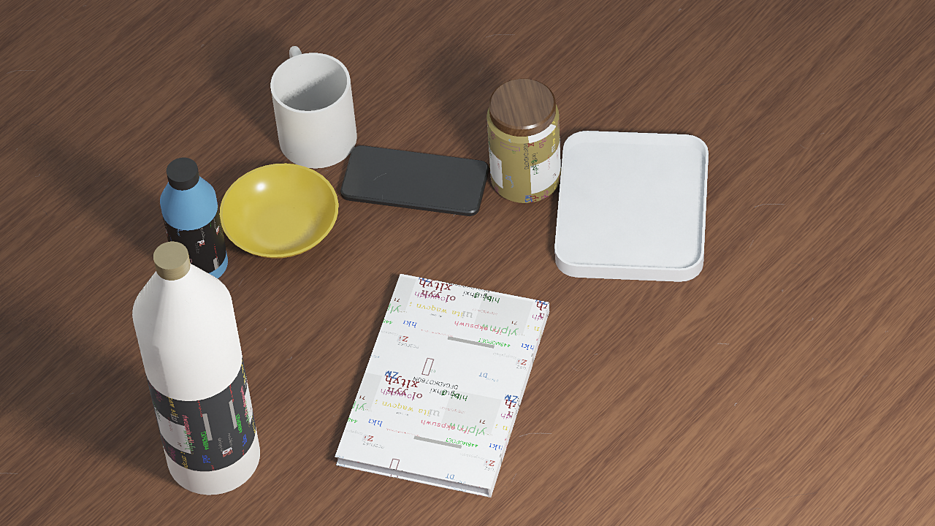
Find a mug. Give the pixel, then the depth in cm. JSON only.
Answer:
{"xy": [313, 109], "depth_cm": 289.1}

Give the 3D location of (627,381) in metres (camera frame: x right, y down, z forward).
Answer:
(0.152, 0.113, 2.673)

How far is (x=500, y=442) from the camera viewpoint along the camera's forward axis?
2620mm

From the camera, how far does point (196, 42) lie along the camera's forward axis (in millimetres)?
2961

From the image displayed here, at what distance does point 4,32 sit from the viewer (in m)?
2.982

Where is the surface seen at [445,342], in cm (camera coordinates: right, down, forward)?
(-2.1, 7.7, 269.1)

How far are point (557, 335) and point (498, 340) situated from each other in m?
0.061

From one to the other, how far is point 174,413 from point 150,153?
1.434 feet

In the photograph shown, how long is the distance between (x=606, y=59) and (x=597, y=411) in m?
0.442

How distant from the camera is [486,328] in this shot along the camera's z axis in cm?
270.0

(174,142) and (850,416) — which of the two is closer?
(850,416)

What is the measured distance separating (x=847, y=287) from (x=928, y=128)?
221 mm

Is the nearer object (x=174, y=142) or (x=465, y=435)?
(x=465, y=435)

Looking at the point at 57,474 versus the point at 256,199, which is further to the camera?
the point at 256,199

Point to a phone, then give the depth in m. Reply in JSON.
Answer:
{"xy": [415, 180], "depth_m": 2.823}

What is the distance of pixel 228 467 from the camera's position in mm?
2588

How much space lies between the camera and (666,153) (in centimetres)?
283.6

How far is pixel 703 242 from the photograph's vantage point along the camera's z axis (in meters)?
2.746

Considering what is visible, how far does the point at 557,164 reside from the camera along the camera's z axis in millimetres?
2788
